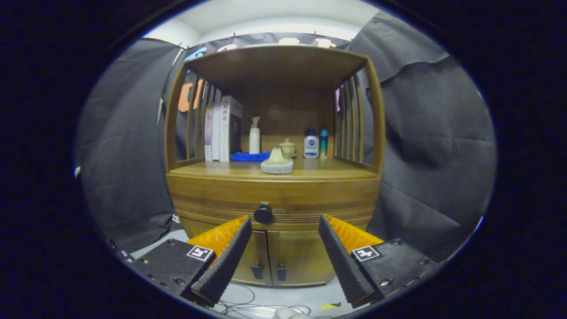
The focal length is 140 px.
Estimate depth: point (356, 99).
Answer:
Roughly 18.2 in from the viewpoint.
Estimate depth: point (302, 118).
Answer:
Roughly 21.8 in from the viewpoint.
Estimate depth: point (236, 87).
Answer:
Roughly 20.4 in from the viewpoint.
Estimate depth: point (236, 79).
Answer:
Roughly 19.7 in from the viewpoint.
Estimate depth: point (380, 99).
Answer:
Roughly 11.6 in from the viewpoint.
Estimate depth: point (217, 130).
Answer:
Roughly 16.2 in from the viewpoint.
